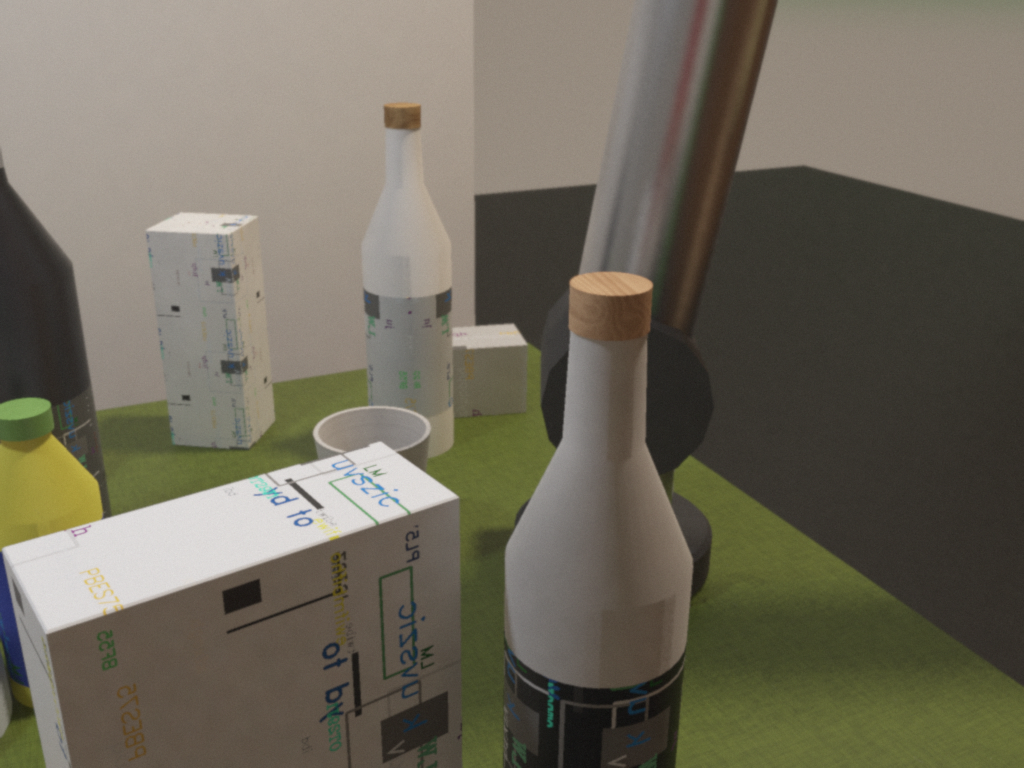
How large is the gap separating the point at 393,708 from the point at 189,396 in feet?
1.836

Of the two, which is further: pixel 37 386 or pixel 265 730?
pixel 37 386

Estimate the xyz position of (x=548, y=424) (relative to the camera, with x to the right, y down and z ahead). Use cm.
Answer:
(2.3, 2.6, 65.9)

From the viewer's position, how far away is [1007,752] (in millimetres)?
583

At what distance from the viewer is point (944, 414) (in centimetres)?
296.1

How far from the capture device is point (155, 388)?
121.2 centimetres

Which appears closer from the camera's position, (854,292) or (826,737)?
(826,737)

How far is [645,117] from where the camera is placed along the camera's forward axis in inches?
24.01

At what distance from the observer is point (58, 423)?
2.092 feet

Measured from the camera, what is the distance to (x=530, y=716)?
1.374ft

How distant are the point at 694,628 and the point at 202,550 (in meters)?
0.406

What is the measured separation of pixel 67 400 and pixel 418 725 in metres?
0.337

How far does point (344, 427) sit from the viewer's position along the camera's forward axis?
29.73 inches

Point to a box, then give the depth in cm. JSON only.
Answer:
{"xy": [212, 328], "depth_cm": 89.0}

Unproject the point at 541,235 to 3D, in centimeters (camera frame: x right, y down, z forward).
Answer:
(13.8, -69.6, 485.3)

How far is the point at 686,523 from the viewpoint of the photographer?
2.452 ft

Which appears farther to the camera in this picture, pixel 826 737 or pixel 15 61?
pixel 15 61

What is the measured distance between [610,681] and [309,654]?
115 mm
